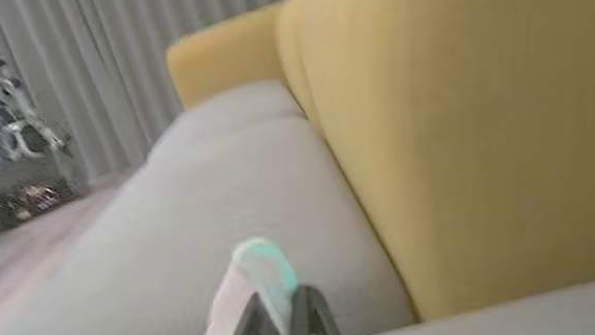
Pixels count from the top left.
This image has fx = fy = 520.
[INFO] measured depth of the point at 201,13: 3.62 metres.
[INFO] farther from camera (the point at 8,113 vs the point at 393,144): The point at 8,113.
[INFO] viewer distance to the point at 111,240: 0.87 metres.
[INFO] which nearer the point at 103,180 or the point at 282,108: The point at 282,108.
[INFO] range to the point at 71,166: 3.36 metres.
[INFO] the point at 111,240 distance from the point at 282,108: 1.05 metres.
